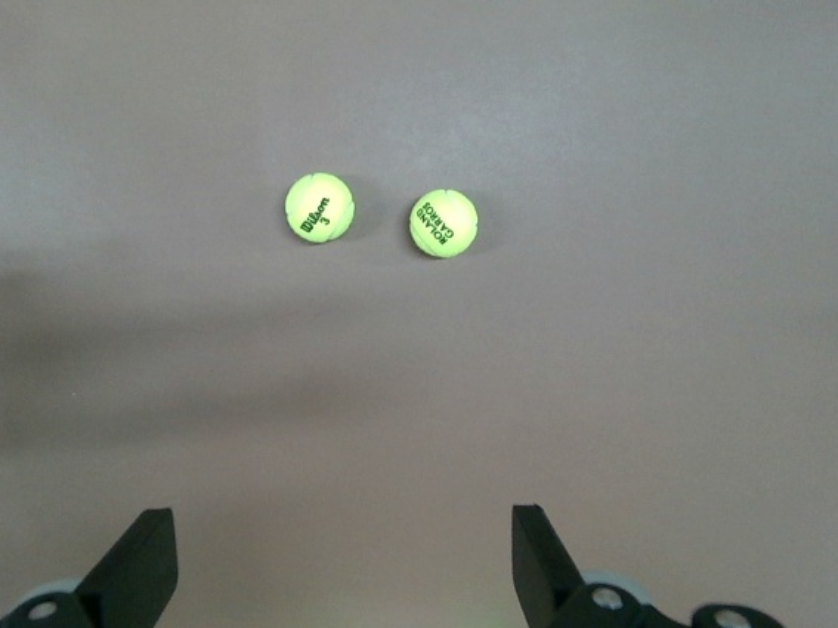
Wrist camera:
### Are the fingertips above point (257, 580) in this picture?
yes

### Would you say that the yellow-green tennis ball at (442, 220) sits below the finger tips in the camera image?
no

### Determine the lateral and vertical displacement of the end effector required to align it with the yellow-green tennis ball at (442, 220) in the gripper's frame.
right: 7.3 centimetres and up: 9.8 centimetres

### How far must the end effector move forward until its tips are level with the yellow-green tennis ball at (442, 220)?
approximately 40.2 centimetres

